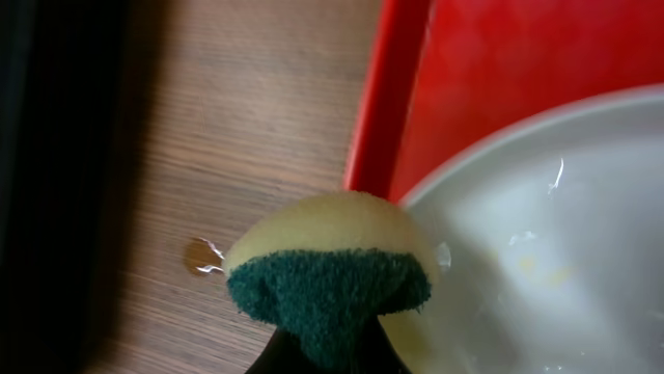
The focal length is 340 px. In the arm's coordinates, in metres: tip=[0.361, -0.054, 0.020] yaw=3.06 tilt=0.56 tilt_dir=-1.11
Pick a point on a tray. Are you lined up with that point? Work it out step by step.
Tray: pixel (482, 61)
Spot straight below the gripper: (356, 279)
Offset right in the image ≈ 0.044 m
Offset up in the image ≈ 0.077 m
Image right, in the arm's axes = (cos(yaw), sin(yaw)) = (cos(3.06), sin(3.06)) = (-0.997, 0.082)
Image up, in the arm's axes = (-sin(yaw), cos(yaw)) = (-0.082, -0.997)
Move = offset right * image right + offset up * image up = 0.044 * (-0.997, 0.082) + 0.077 * (-0.082, -0.997) = (-0.050, -0.073) m
New position = tip + move = (0.361, -0.054) + (-0.050, -0.073) = (0.311, -0.127) m
Length of the move = sqrt((-0.050)^2 + (-0.073)^2) = 0.088 m
Lined up (within 0.02 m)? 0.088 >= 0.02, so no
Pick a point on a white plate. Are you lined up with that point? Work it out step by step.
White plate: pixel (541, 208)
Spot straight below the gripper: (356, 279)
Offset right in the image ≈ 0.061 m
Offset up in the image ≈ 0.028 m
Image right, in the arm's axes = (cos(yaw), sin(yaw)) = (cos(3.06), sin(3.06)) = (-0.997, 0.082)
Image up, in the arm's axes = (-sin(yaw), cos(yaw)) = (-0.082, -0.997)
Move = offset right * image right + offset up * image up = 0.061 * (-0.997, 0.082) + 0.028 * (-0.082, -0.997) = (-0.063, -0.023) m
New position = tip + move = (0.361, -0.054) + (-0.063, -0.023) = (0.298, -0.077) m
Length of the move = sqrt((-0.063)^2 + (-0.023)^2) = 0.067 m
Lined up (within 0.02 m)? 0.067 >= 0.02, so no
